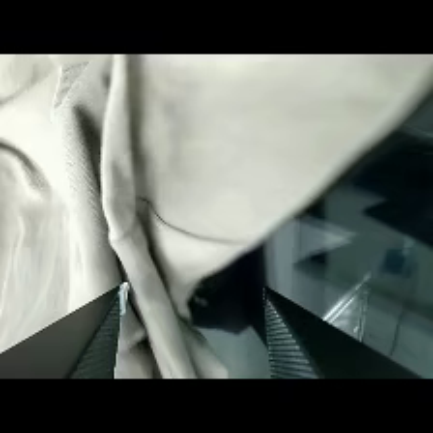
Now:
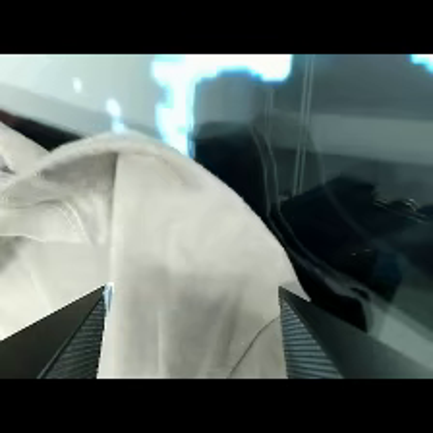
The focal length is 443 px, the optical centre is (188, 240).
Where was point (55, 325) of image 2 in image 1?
on the gripper
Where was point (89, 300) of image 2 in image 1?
on the gripper
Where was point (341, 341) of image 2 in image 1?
on the gripper
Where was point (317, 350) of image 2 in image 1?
on the gripper
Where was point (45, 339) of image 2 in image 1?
on the gripper
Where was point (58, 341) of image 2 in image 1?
on the gripper
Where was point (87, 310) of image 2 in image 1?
on the gripper
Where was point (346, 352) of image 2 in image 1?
on the gripper
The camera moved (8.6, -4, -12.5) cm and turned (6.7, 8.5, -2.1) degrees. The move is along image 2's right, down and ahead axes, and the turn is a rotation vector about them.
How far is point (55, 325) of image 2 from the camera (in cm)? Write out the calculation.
In image 1: it moves with the camera, so can't triangulate
Depth by eye ≈ 12.6 cm
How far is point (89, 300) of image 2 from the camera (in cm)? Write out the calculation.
In image 1: it moves with the camera, so can't triangulate
Depth by eye ≈ 14.8 cm
